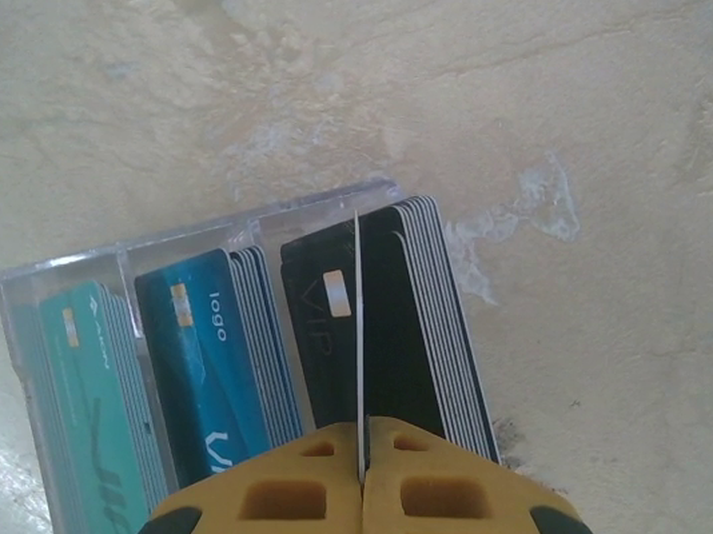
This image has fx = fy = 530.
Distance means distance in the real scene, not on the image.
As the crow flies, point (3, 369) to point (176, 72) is 0.114 m.
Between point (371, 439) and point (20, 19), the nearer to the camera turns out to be point (371, 439).
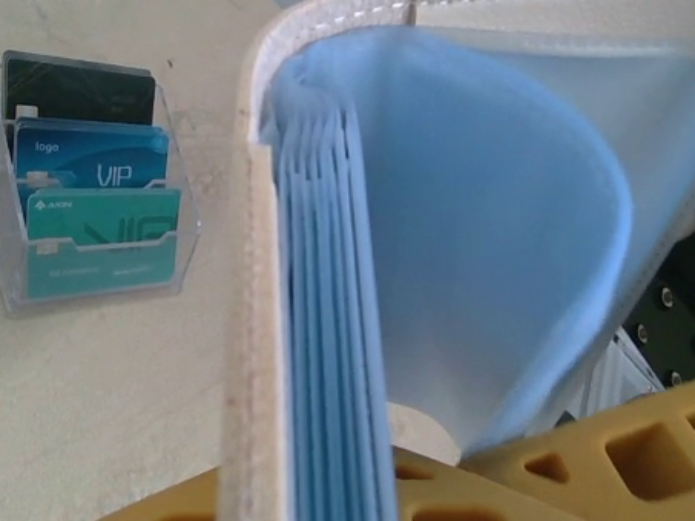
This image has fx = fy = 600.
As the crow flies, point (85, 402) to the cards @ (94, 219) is 0.097 m.
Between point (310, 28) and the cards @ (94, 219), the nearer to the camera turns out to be point (310, 28).
